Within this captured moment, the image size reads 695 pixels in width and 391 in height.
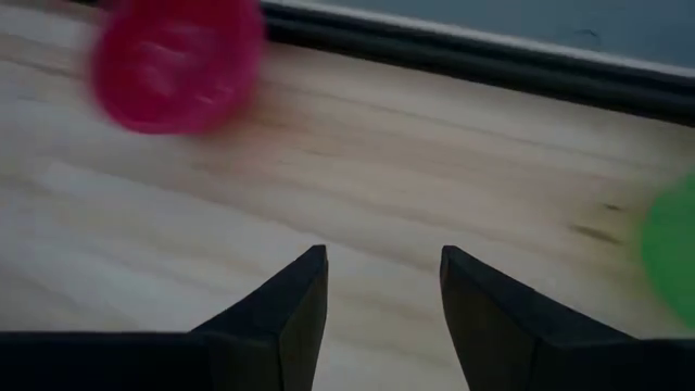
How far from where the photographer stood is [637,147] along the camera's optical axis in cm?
22.4

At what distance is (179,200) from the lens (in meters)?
0.25

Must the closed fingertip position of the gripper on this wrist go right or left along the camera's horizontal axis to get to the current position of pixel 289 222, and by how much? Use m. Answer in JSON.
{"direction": "left", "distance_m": 0.051}

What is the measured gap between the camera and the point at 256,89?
0.865 ft

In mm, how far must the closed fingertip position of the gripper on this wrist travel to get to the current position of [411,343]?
124

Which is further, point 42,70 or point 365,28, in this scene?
point 42,70

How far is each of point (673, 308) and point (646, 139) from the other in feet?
0.34

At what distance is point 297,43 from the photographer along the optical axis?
0.27 meters

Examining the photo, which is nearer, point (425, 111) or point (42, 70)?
point (425, 111)

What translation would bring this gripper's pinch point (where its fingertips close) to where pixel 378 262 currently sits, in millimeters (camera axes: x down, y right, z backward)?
(22, 7, -114)

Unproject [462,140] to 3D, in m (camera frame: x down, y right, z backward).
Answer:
(-0.038, 0.075, -0.237)

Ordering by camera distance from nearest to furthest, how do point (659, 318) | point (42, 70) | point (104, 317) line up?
1. point (659, 318)
2. point (104, 317)
3. point (42, 70)

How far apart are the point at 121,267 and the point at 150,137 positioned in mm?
96

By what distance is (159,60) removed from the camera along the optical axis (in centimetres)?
24.9

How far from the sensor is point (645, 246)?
0.21 meters

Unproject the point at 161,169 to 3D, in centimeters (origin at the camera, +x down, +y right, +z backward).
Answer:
(-2.0, -13.7, -25.5)

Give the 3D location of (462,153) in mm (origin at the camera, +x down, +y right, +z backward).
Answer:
(-29, 74, -235)

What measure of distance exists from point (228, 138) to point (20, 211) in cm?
16.5

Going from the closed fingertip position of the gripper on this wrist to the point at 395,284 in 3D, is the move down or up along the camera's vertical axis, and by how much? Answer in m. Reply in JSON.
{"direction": "down", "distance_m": 0.035}

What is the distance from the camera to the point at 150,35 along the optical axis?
9.55 inches

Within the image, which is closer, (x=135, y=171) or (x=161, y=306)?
(x=161, y=306)

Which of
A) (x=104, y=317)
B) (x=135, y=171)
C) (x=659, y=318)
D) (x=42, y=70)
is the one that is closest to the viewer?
(x=659, y=318)

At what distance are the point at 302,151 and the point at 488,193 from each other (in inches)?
4.99

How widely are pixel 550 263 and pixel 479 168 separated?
0.233 ft

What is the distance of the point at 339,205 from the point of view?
0.23m

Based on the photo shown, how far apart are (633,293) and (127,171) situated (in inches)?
13.42

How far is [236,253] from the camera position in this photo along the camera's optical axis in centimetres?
23.4
